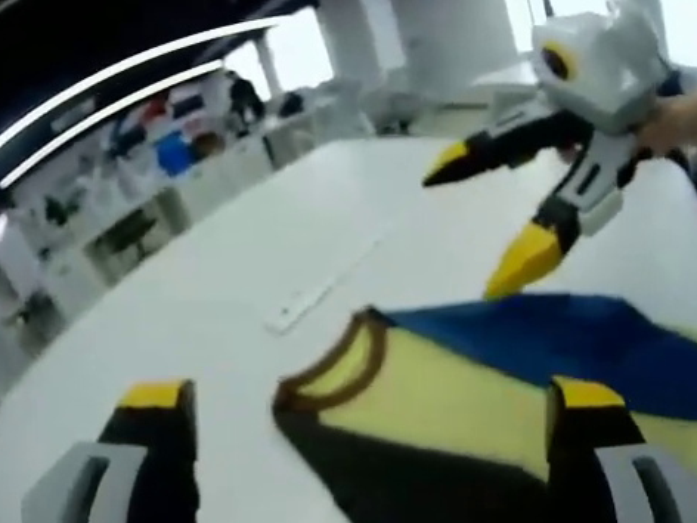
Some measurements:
- From this vantage point, how far off is the spot at pixel (265, 244)?
- 60.4 centimetres.
- The spot at pixel (434, 426) and the spot at pixel (225, 271): distance?
- 46.7 centimetres.
- How far off is the spot at pixel (442, 99) from whoever took this picture?
- 466.0 centimetres.
- Does the spot at pixel (434, 426) appear closer to the camera than the spot at pixel (400, 274) in this picture? Write 1 for yes and 0 for no.
- 1
- What's the range from the camera to the spot at pixel (414, 399)?
- 26.3 centimetres.
- The spot at pixel (225, 271) and the spot at pixel (214, 466): which is further from the camera?
- The spot at pixel (225, 271).
- Any idea how far the spot at pixel (265, 244) is from the spot at pixel (414, 399)?
- 43.8 centimetres.
